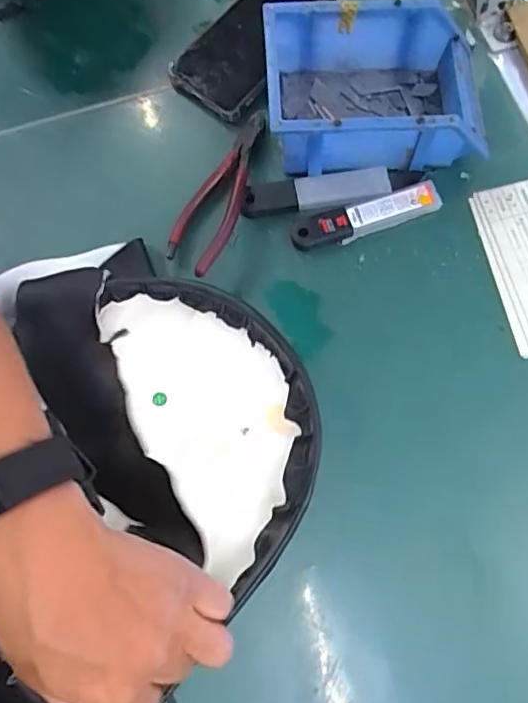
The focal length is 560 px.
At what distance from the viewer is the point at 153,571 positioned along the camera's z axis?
28.9 centimetres

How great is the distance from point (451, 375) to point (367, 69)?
28.7 centimetres

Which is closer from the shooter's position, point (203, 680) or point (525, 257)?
point (203, 680)

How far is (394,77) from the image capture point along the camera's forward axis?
49.2 cm

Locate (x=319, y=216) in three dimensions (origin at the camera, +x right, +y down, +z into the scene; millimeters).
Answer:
(48, -113, 465)

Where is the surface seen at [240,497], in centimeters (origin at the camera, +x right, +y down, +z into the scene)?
(-1.3, 9.4, 37.3)

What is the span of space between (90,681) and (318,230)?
337mm

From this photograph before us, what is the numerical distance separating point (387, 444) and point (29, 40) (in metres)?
0.485

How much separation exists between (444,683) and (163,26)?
0.604 meters

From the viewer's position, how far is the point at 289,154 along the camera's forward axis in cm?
46.5

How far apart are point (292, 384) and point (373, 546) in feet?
0.450

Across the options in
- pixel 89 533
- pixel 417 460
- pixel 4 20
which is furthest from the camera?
pixel 4 20

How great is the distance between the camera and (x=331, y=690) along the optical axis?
1.293 feet

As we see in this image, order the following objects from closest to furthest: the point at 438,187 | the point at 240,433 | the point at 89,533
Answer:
1. the point at 89,533
2. the point at 240,433
3. the point at 438,187

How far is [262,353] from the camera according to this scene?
1.317ft

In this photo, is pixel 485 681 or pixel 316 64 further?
pixel 316 64

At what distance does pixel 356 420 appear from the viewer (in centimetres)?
44.0

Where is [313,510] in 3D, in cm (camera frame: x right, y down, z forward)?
(3.9, 11.6, 41.9)

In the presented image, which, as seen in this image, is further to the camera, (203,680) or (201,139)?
(201,139)

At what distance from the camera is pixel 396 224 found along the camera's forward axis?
467 mm

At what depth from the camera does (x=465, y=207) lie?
46.8 centimetres

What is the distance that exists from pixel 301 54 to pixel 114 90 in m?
0.171

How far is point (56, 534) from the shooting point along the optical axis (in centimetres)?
26.8
